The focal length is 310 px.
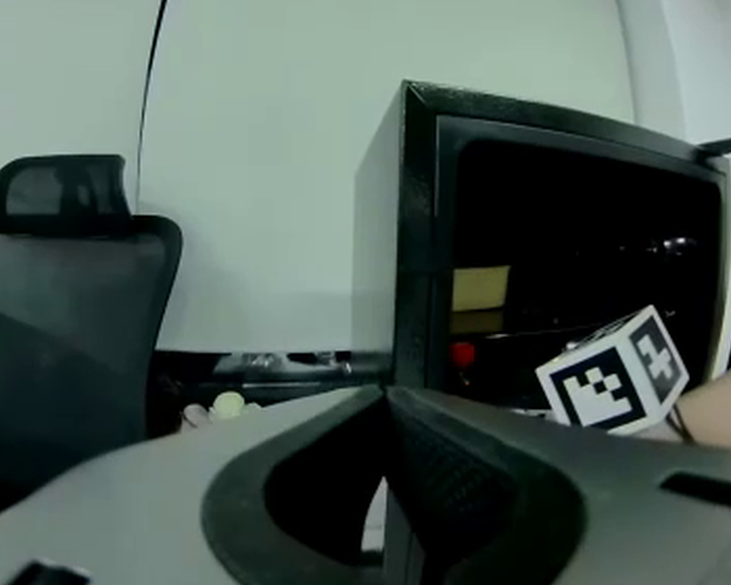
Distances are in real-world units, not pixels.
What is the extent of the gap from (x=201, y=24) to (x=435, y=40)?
67.6 cm

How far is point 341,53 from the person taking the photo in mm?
698

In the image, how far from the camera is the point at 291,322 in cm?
82.3

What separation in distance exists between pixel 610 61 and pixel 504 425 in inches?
62.32

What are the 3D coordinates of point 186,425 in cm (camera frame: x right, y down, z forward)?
(-52.4, 40.5, 86.4)

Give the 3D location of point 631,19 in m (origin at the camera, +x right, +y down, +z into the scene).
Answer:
(1.207, -1.178, 0.803)

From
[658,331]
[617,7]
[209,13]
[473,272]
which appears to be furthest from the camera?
[617,7]

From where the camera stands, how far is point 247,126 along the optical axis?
0.704 meters

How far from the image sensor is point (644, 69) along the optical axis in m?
0.845

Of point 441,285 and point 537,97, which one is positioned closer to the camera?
point 441,285

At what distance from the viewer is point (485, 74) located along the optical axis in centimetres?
78.2

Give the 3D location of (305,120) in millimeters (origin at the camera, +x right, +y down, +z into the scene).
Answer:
(-160, -439, 727)

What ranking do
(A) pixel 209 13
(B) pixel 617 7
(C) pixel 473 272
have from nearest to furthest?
(C) pixel 473 272 → (A) pixel 209 13 → (B) pixel 617 7

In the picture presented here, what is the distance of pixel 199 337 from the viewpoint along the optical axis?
0.782m

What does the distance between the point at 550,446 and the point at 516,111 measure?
0.627 ft

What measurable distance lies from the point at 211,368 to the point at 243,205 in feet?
1.691

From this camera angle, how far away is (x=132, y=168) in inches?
26.44

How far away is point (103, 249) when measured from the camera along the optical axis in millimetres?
545

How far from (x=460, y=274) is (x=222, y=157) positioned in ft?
2.255

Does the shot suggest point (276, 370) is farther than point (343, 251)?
Yes

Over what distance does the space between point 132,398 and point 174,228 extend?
33.7 cm

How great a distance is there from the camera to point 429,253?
0.183 m

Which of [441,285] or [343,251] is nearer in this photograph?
[441,285]
